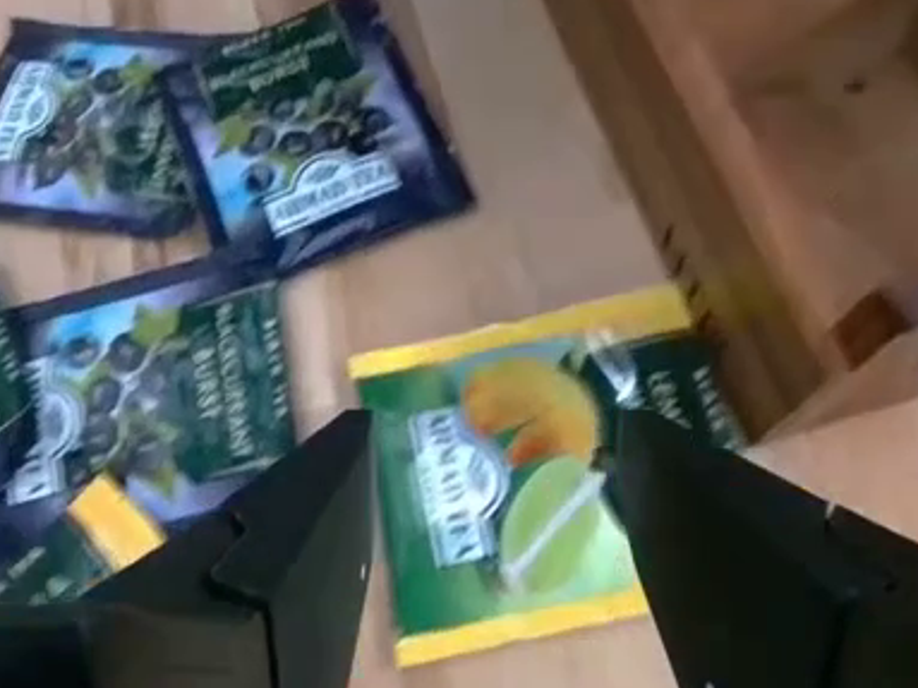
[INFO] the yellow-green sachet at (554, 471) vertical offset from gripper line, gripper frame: 34 mm down
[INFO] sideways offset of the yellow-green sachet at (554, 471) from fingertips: 14 mm right
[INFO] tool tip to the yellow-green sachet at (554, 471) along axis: 45 mm
